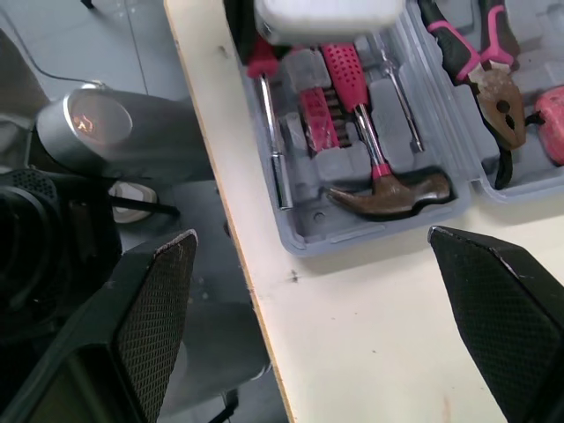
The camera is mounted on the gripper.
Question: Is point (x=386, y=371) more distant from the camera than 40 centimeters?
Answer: No

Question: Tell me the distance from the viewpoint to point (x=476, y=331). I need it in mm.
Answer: 80 millimeters.

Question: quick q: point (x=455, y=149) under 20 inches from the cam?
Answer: Yes

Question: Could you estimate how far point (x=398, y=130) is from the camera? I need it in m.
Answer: Approximately 0.224 meters.

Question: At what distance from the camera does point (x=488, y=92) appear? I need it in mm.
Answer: Approximately 221 millimeters.

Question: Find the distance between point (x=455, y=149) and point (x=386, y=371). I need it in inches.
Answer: The distance is about 5.7 inches.

